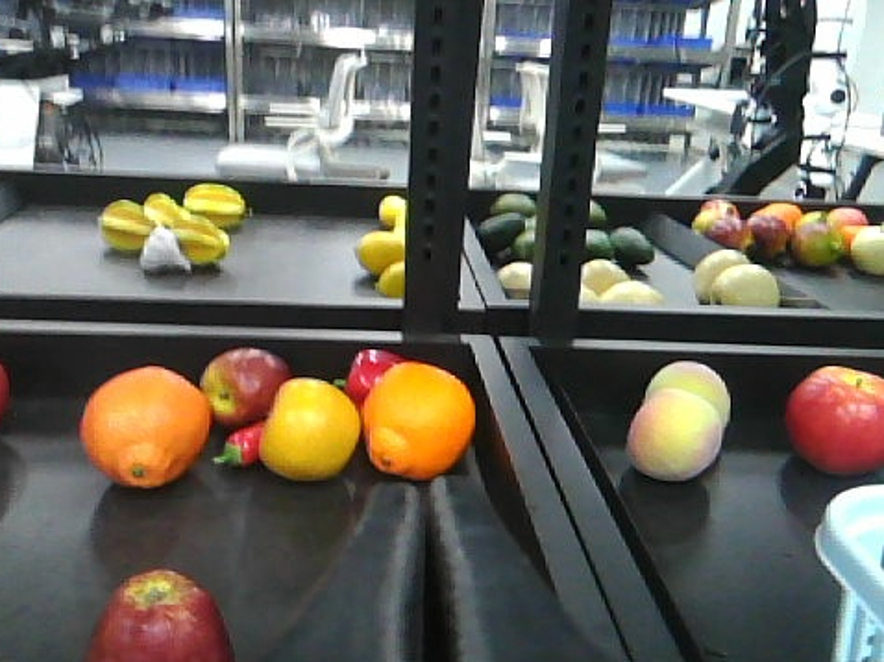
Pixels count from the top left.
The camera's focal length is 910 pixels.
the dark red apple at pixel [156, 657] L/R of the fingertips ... left
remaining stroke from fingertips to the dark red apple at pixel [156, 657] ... 25 centimeters
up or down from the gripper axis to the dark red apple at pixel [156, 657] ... down
